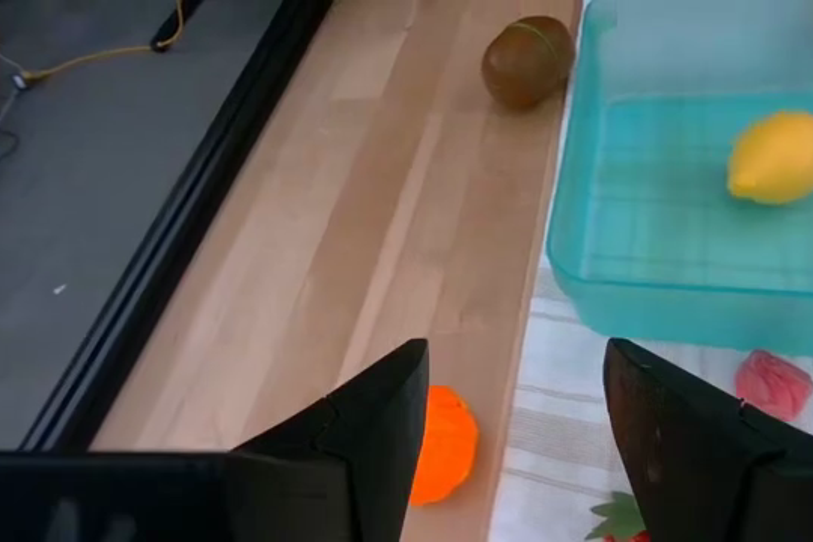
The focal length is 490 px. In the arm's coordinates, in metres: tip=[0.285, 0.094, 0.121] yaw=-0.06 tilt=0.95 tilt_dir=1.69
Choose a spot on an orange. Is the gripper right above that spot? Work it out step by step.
Orange: pixel (443, 443)
Where the gripper would land: (569, 474)
Gap right in the image ≈ -0.049 m
Gap up in the image ≈ 0.009 m
Image right, in the arm's axes = (cos(yaw), sin(yaw)) = (cos(-0.06), sin(-0.06)) = (0.998, -0.060)
Image up, in the arm's axes = (-sin(yaw), cos(yaw)) = (0.060, 0.998)
Move = gap right × image right + gap up × image up = -0.049 × (0.998, -0.060) + 0.009 × (0.060, 0.998) = (-0.048, 0.012) m
Goal = tip + move = (0.285, 0.094) + (-0.048, 0.012) = (0.237, 0.106) m
Length of the move = √((-0.048)² + 0.012²) = 0.049 m
Lined up (within 0.02 m)? 0.049 ≥ 0.02, so no
